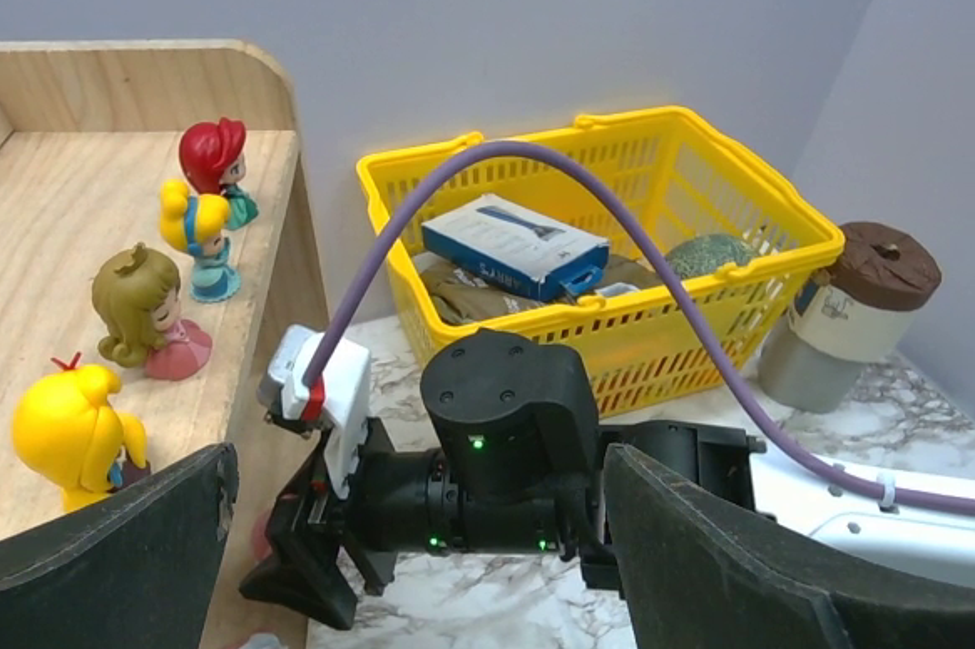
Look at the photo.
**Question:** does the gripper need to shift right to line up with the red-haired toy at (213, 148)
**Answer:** No.

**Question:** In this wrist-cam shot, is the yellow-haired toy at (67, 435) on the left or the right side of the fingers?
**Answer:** Easy: left.

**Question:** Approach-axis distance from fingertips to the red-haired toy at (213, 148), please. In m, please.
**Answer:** 0.217 meters ahead.

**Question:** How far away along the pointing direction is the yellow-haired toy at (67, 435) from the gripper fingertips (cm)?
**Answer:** The yellow-haired toy at (67, 435): 3.6 centimeters.

